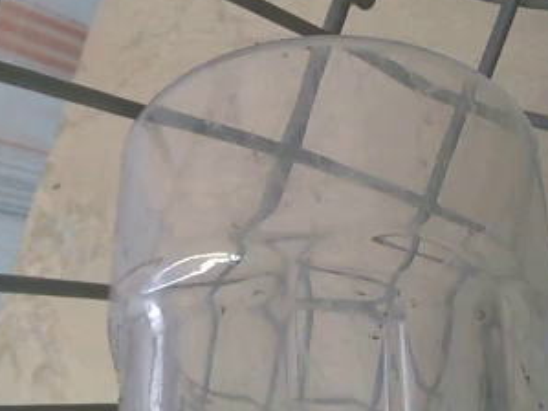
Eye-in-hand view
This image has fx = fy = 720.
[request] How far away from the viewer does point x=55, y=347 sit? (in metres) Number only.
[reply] 0.388
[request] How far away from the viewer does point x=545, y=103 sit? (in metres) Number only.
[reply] 0.221
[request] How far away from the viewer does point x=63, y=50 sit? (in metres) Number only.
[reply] 0.482
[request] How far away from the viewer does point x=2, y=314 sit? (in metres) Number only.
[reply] 0.438
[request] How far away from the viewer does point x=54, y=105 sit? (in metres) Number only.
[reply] 0.489
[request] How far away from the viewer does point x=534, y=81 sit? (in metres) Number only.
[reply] 0.225
